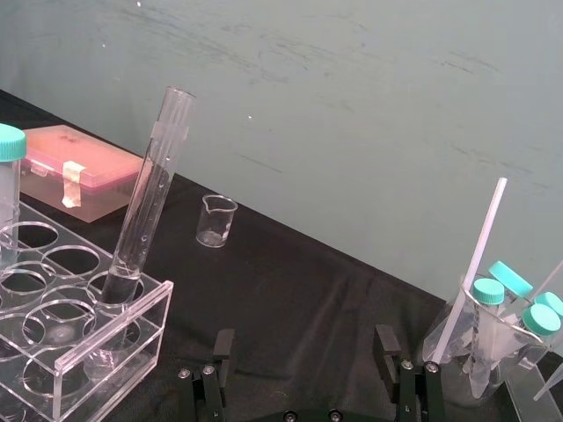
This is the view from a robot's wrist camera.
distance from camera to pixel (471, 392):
31 cm
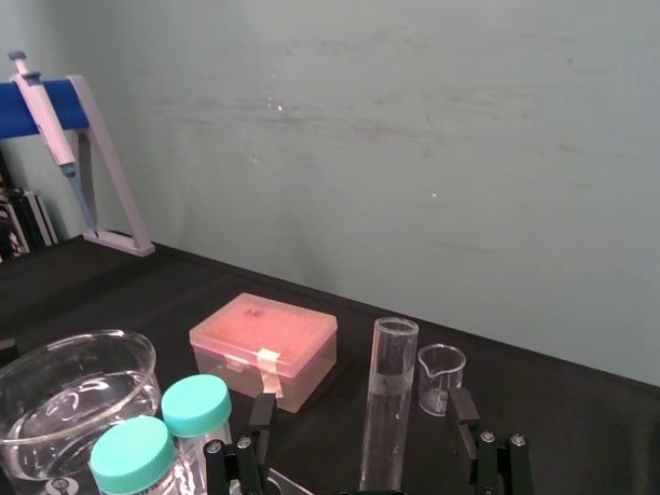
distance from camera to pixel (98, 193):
132 cm
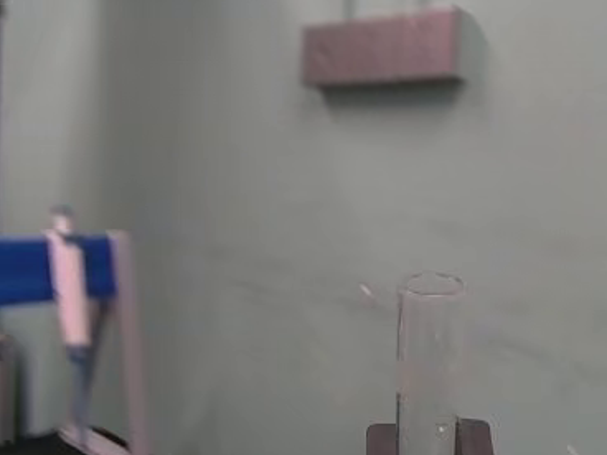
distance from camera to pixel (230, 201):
115 cm
